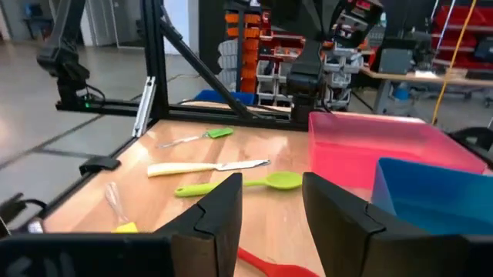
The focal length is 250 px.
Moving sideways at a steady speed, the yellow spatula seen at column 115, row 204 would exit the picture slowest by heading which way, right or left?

Right.

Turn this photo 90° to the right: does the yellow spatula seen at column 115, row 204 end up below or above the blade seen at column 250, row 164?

Above.

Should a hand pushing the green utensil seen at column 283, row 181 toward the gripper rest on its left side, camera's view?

No.

